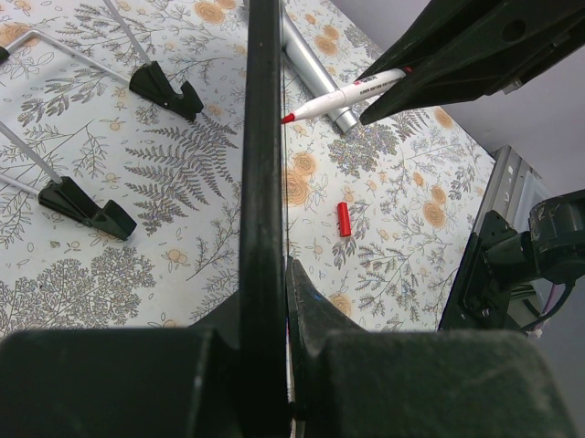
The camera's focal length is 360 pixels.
how far is point <518, 85> from point <399, 93> in real life
Measure in centimetres. -> 7.6 cm
closer to camera: point <508, 22> or point <518, 85>? -> Point <508, 22>
Let me know the depth of point <399, 93>. Measure in centimetres. -> 18.8 cm
